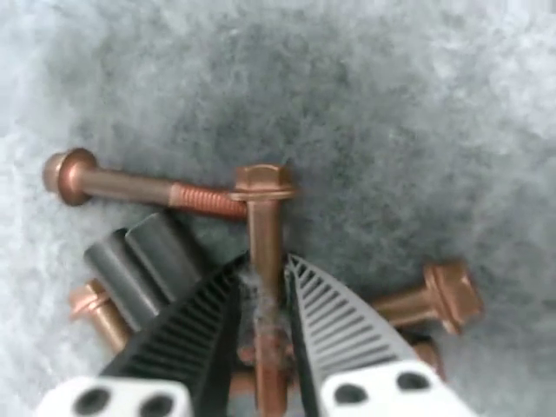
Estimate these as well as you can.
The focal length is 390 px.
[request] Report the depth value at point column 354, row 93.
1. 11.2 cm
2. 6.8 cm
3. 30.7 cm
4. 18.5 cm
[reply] 1
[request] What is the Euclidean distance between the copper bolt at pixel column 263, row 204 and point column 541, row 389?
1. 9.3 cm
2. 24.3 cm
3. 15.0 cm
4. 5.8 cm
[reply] 1
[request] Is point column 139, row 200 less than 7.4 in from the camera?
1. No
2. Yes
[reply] 2
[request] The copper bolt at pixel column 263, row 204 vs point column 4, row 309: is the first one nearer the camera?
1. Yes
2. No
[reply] 1
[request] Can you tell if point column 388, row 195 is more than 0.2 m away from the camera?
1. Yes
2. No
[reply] 2
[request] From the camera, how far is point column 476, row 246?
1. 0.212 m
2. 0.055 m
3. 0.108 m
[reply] 3
